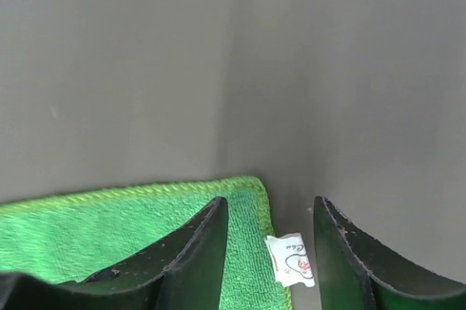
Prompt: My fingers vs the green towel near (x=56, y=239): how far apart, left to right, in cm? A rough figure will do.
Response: left: 9

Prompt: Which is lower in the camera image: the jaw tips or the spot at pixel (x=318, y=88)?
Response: the jaw tips

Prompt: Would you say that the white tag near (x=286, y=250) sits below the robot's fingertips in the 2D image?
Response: yes

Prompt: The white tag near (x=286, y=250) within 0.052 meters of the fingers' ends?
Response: yes

